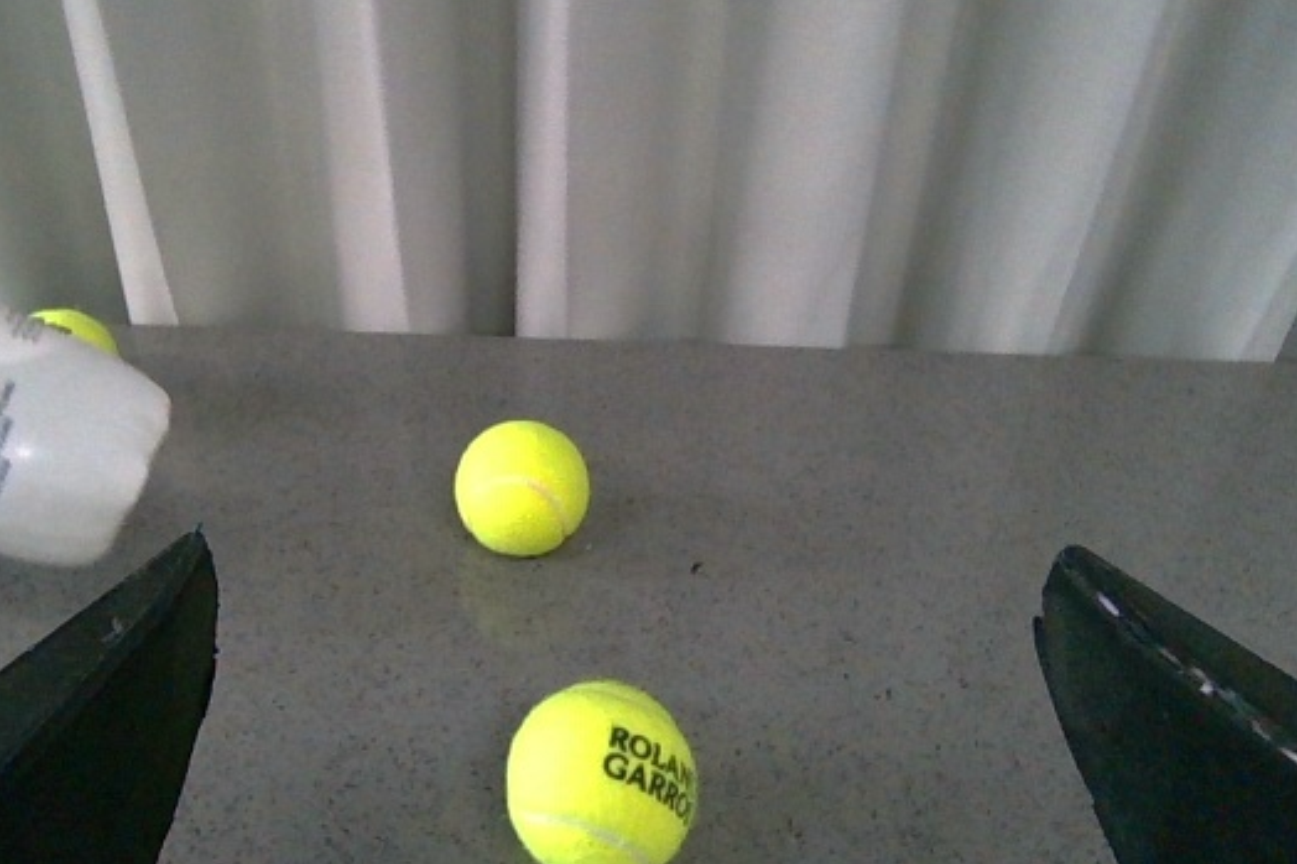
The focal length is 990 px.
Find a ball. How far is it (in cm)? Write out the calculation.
Position in the image: (605, 786)
Endpoints: (516, 826), (685, 742)
Span in pixels = √((685 - 516)² + (826 - 742)²) = 189 px
Actual span ≈ 6.4 cm
Distance from the camera = focal length · actual span / span in pixels = 990 · 6.4 / 189 = 33.5 cm
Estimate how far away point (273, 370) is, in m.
0.677
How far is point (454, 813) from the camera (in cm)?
37.8
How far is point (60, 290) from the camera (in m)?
0.751
